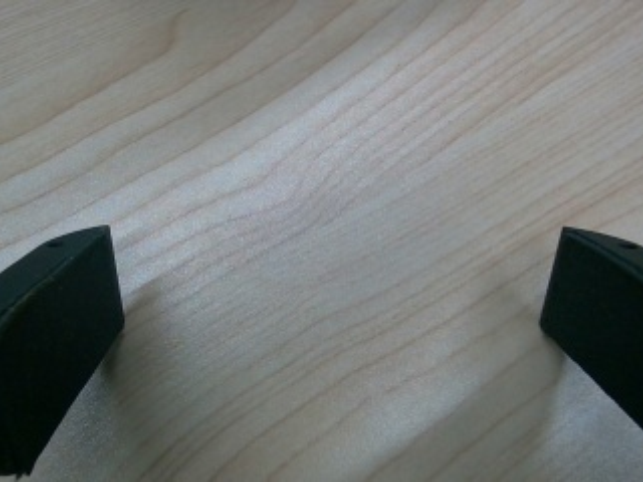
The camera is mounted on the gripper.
1. the camera and the surface at x=332, y=284 more than 0.084 m apart?
Yes.
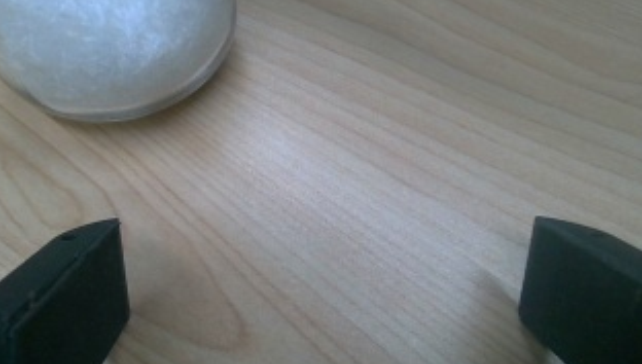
2. the camera and the surface at x=208, y=301 more than 0.2 m apart?
No.
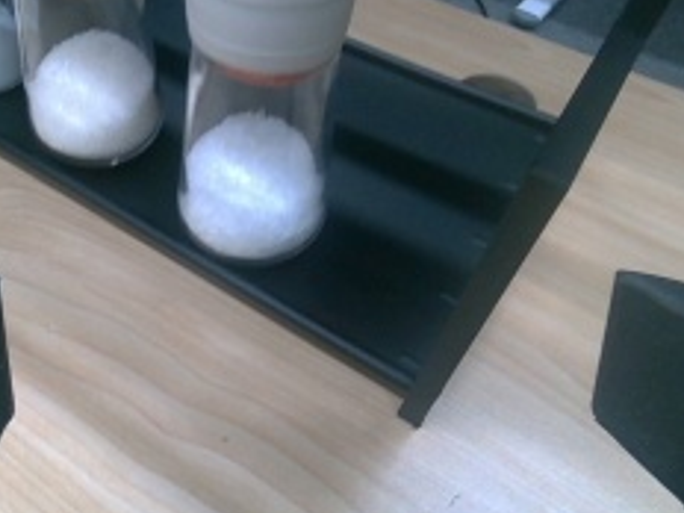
3. the camera and the surface at x=255, y=204 more than 0.1 m apart?
Yes.
